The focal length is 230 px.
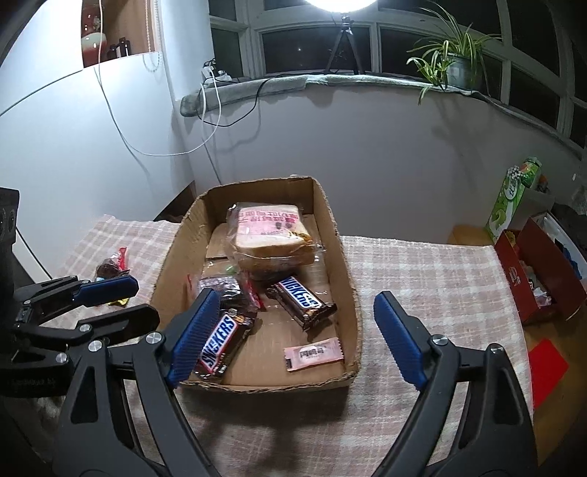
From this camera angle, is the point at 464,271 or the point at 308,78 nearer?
the point at 464,271

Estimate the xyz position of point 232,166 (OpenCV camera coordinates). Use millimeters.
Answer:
(-206, -214, 703)

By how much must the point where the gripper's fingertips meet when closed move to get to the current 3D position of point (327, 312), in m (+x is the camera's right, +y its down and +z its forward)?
(0.028, 0.035, 0.061)

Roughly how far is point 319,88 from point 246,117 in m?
0.227

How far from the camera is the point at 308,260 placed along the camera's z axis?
0.739ft

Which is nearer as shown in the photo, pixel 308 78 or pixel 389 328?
pixel 389 328

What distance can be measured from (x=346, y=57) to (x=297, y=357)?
0.683 m

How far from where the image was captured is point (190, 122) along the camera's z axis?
62.4 cm

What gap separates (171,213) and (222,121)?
0.399m

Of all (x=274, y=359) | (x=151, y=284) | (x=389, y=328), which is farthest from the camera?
(x=151, y=284)

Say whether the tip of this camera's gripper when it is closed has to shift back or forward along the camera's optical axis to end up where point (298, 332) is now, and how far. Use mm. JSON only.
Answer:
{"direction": "forward", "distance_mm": 62}

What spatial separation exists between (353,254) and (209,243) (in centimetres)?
19.1

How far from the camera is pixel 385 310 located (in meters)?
0.099

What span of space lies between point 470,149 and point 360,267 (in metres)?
0.545

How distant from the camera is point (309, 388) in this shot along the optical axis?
11.2cm

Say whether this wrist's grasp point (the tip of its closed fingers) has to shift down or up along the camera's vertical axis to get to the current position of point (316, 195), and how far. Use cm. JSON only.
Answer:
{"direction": "up", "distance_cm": 8.4}

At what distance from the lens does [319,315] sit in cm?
18.6

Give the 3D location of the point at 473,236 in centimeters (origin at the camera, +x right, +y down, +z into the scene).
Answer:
(59.7, 1.7, 58.3)

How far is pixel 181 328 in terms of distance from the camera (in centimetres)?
7.8

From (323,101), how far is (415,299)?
511 millimetres

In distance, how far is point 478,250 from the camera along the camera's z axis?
0.782ft

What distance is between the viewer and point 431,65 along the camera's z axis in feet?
1.084

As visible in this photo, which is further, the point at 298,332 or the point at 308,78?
the point at 308,78

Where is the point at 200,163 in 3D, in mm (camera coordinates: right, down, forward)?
(-331, -241, 721)

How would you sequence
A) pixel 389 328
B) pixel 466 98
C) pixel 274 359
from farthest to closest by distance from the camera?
1. pixel 466 98
2. pixel 274 359
3. pixel 389 328

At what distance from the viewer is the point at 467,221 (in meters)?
0.609

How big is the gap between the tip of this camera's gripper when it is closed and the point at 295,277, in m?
0.094
